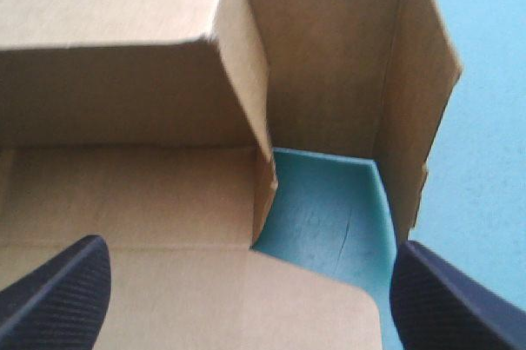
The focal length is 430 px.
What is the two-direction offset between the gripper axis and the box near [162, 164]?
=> left 8.4 cm; down 8.2 cm
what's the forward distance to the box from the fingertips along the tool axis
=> around 28.1 cm
